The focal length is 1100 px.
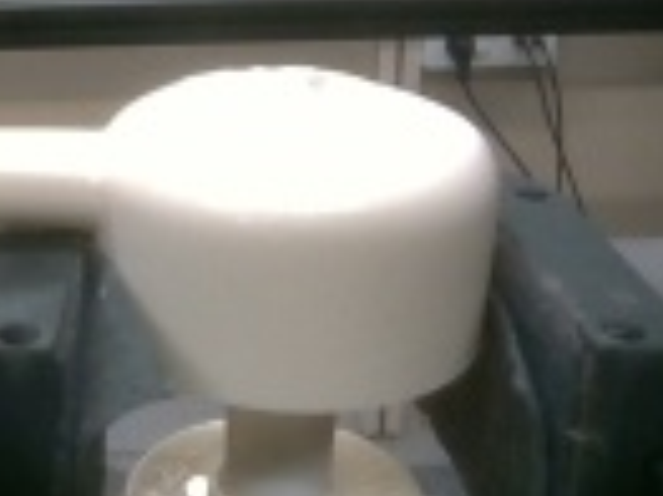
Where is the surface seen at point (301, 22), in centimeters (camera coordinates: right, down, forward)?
(-2.9, -19.9, 96.7)

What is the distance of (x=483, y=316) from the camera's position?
0.310 feet

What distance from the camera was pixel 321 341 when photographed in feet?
0.273

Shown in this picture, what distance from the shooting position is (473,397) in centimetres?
9.8

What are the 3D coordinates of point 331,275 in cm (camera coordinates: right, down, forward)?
(0.0, 0.2, 8.2)

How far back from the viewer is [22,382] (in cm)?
7.4

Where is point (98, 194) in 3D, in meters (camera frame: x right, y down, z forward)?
(-0.019, -0.004, 0.088)

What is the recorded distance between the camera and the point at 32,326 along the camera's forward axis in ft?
0.249

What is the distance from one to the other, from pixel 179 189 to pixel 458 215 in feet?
0.070

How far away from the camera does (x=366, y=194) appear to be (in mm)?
82

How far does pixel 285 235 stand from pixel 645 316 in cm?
2.6

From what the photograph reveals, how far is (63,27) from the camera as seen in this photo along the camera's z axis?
940mm

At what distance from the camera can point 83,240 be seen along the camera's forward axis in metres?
0.091

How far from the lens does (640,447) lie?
0.262 feet
